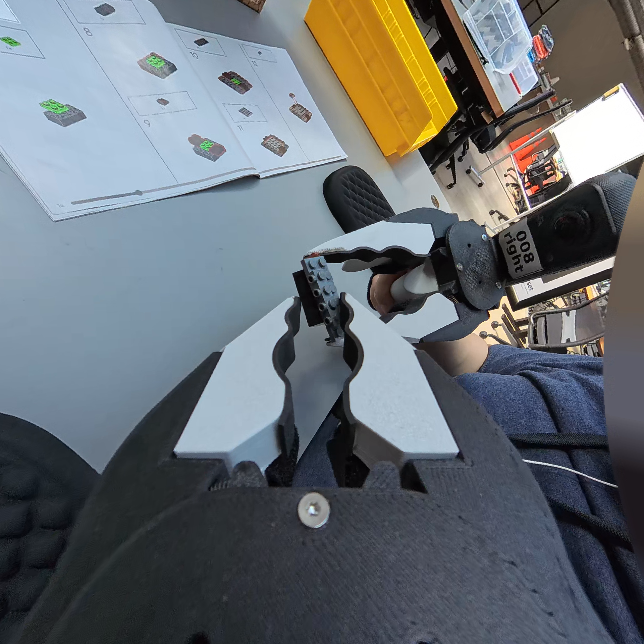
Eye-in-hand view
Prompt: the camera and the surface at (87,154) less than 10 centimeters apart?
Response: No

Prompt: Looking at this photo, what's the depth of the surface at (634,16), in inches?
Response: Approximately 167.6 inches

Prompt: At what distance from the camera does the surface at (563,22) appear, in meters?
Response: Approximately 4.630 meters

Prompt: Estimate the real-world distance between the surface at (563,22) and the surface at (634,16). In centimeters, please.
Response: Approximately 93.4 centimeters

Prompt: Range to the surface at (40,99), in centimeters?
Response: Approximately 19.4 centimeters

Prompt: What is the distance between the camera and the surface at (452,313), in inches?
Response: Approximately 7.8 inches

